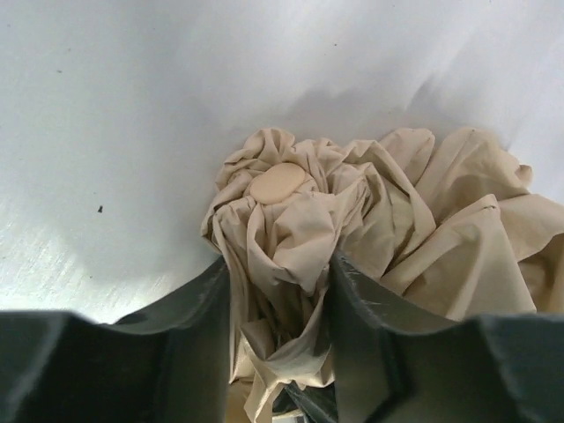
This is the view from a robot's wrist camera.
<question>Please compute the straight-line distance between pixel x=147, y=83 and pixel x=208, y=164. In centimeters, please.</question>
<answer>3.4</answer>
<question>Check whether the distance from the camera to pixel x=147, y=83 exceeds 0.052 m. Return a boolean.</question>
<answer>True</answer>
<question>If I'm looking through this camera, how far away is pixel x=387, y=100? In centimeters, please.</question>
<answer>15.1</answer>
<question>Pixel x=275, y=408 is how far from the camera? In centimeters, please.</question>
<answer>16.6</answer>
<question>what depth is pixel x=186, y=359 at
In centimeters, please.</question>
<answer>6.4</answer>
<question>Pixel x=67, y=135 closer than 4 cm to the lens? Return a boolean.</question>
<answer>False</answer>
